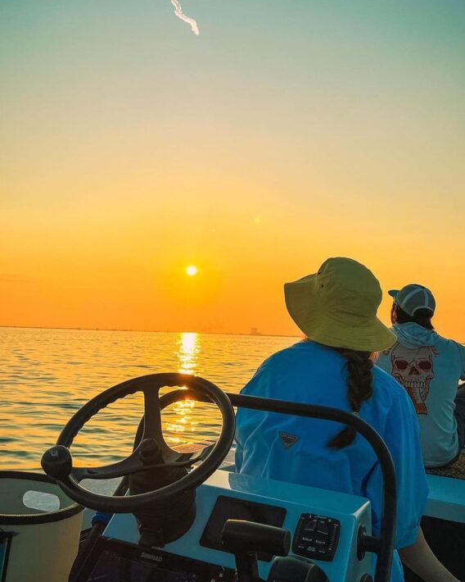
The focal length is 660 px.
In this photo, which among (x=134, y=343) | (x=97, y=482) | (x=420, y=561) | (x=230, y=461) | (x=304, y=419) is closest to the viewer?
(x=304, y=419)

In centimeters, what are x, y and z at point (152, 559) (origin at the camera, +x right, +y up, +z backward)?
(-18, -61, -154)

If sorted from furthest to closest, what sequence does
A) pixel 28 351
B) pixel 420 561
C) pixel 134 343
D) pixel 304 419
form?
pixel 134 343, pixel 28 351, pixel 420 561, pixel 304 419

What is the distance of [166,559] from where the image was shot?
60.1 inches

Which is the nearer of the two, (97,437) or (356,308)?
(356,308)

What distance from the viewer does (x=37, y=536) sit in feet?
5.15

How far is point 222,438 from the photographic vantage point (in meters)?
1.35

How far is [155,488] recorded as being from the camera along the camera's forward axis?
4.45ft

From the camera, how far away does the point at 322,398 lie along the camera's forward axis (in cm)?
185

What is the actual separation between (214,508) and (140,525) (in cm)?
19

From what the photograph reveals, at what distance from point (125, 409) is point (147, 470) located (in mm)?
10961

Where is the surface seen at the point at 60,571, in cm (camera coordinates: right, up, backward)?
(-42, -68, -164)

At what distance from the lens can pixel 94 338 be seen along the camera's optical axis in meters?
62.4

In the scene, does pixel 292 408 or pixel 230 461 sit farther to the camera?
pixel 230 461

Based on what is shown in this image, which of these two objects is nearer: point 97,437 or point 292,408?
point 292,408

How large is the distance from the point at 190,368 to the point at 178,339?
2022 inches

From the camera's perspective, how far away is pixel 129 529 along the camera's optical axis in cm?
163

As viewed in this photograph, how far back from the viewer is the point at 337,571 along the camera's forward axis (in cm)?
141

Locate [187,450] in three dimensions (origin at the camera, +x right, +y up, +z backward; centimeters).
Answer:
(-12, -43, -179)

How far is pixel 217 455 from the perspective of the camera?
52.0 inches

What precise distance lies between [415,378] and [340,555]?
2.39m

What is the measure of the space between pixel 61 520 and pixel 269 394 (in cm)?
65

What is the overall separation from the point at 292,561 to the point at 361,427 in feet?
1.42
